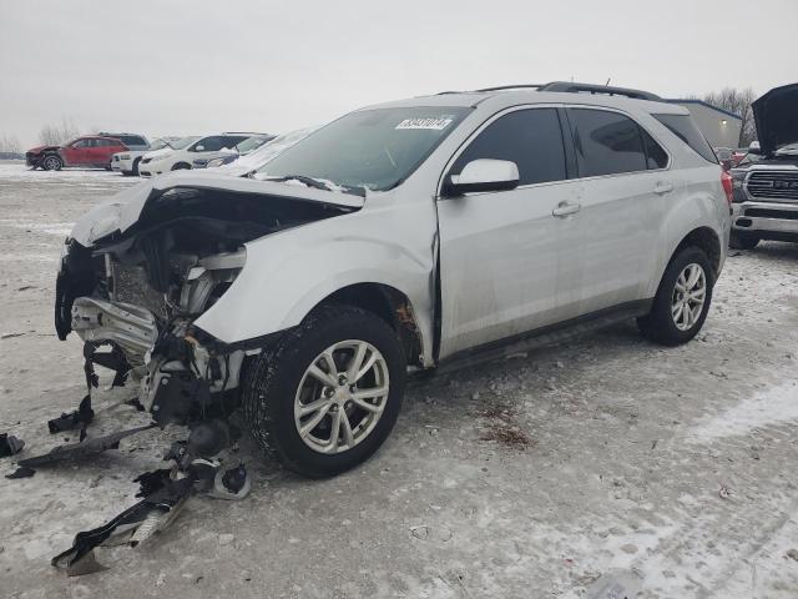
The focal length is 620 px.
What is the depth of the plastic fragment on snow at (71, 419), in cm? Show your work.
Opposite edges: (49, 432), (92, 402)
Actual size: about 28.5 cm
Size in the image = sqrt((92 - 49)^2 + (432 - 402)^2) = 52 px
Distance from the camera = focal length * actual size / size in the image = 620 * 28.5 / 52 = 339.8 cm
